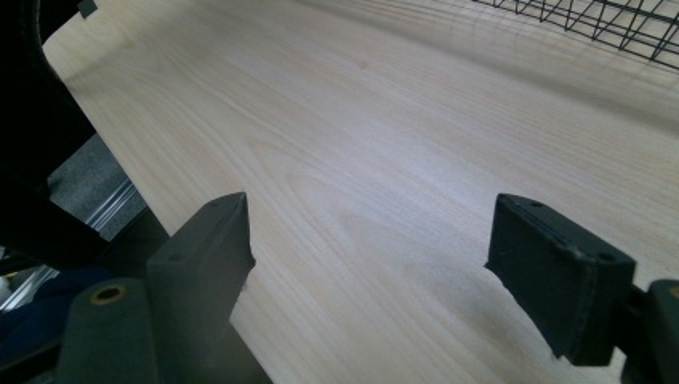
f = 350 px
Which one is more distant from the lens: the basket at (x=609, y=24) or point (x=545, y=208)?

The basket at (x=609, y=24).

Guess how far point (x=418, y=280) is from the lens.

0.142 m.

does point (x=359, y=197) exceed 0.087 m in distance from the camera

Yes.

When you look at this picture and think about how far things are from the camera, which would you say is nearer, point (x=524, y=333) or point (x=282, y=298)?

Point (x=524, y=333).

From this vantage point, how far off is point (x=266, y=93)?

0.227 m.

